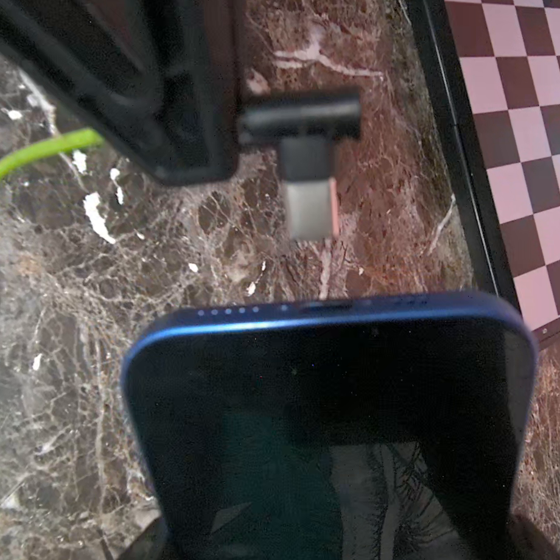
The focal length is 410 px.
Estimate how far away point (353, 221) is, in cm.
23.5
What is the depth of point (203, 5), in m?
0.044
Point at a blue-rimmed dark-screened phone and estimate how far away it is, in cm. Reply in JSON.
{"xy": [329, 424], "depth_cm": 7.0}
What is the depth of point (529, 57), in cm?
27.1
